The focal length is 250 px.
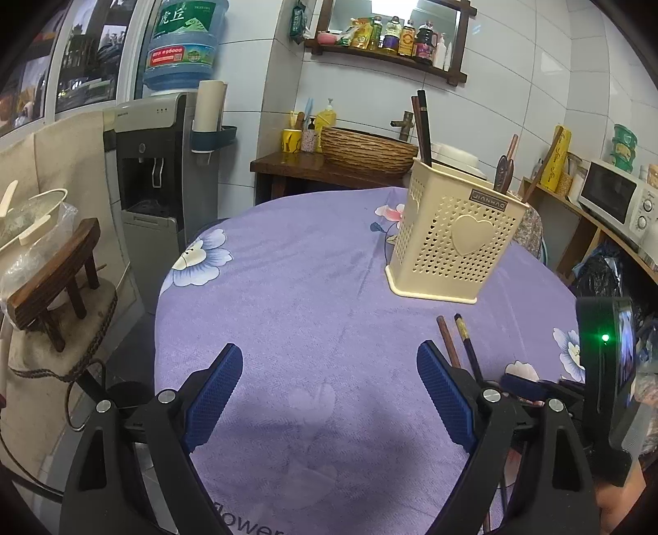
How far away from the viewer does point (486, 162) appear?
1.04m

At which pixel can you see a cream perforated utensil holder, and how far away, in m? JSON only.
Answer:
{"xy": [452, 243], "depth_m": 0.254}

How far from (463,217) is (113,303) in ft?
1.92

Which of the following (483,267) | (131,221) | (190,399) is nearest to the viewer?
(190,399)

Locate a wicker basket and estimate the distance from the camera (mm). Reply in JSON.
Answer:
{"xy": [365, 150], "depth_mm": 749}

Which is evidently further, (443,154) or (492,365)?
(443,154)

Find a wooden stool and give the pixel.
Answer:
(54, 280)

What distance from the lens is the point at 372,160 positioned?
0.77m

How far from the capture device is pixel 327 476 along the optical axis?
12.8 centimetres

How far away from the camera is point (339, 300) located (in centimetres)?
27.4

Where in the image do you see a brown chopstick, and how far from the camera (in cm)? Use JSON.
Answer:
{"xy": [446, 339], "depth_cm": 24.6}

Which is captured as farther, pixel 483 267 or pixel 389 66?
pixel 389 66

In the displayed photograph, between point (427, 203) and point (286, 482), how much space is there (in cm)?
26.3

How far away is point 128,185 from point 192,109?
14.68 inches

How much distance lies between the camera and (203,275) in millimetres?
266

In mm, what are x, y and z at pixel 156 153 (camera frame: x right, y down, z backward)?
(-536, -381, -579)

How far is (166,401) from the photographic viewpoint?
63 mm

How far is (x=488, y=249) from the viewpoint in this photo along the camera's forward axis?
25.8 centimetres

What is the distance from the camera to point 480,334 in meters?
0.26

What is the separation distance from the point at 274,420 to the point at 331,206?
411 millimetres

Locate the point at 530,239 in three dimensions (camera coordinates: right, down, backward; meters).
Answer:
(0.795, -0.146, -0.761)

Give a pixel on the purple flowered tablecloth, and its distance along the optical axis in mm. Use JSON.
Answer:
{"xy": [312, 296], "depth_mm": 271}

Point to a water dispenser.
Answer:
[156,185]
